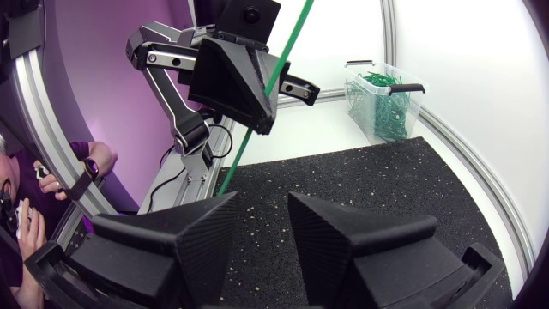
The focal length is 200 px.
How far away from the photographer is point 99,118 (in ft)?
3.370

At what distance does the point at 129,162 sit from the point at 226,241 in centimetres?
168.3

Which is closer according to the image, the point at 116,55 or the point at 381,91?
the point at 381,91

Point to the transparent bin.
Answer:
(386, 103)

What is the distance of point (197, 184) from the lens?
431mm

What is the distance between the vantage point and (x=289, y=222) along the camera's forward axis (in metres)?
0.334

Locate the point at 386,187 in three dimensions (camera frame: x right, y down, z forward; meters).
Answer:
(0.249, 0.089, 0.344)

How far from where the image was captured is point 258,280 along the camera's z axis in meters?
0.250

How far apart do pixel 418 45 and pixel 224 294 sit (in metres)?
0.888

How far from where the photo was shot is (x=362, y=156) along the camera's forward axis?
1.434ft

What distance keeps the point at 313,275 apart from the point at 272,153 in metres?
0.475

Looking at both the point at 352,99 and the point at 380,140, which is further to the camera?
the point at 352,99

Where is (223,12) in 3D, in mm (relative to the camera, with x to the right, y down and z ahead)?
(-38, -116, 139)

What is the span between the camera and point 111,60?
111.7 cm

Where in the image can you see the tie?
[283,60]

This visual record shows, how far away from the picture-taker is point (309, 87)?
182 mm

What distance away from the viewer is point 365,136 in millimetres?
518

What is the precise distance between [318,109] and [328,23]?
35.0 centimetres

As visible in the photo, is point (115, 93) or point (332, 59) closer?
point (332, 59)
